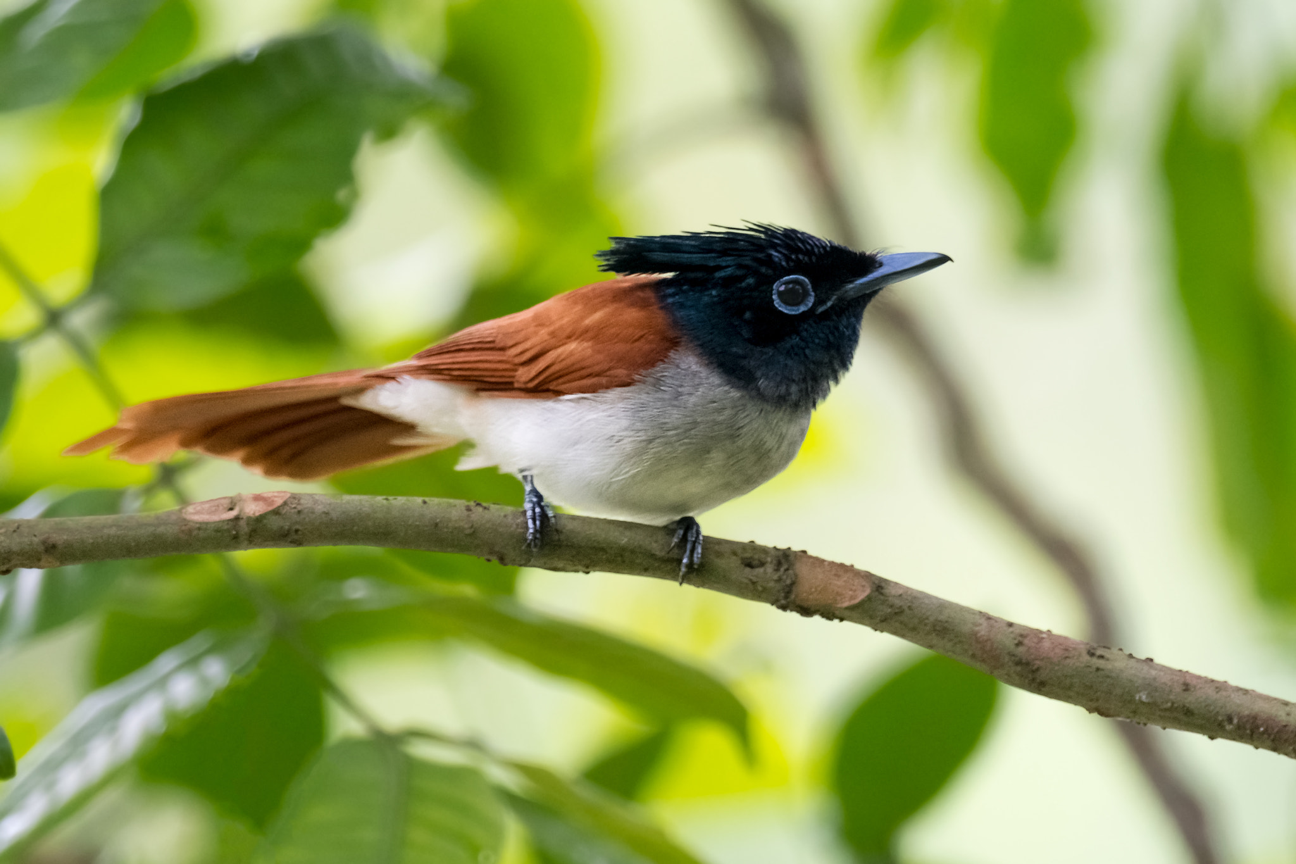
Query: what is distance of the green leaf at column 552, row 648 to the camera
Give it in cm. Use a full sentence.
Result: The green leaf at column 552, row 648 is at a depth of 33.9 cm.
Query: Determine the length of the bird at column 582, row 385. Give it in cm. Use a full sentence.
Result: The real-world length of the bird at column 582, row 385 comes to approximately 18.7 cm.
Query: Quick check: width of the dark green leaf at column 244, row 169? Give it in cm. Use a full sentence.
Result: The span of the dark green leaf at column 244, row 169 from edge to edge is 4.1 cm.
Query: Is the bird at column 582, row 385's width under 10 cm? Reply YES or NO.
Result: YES
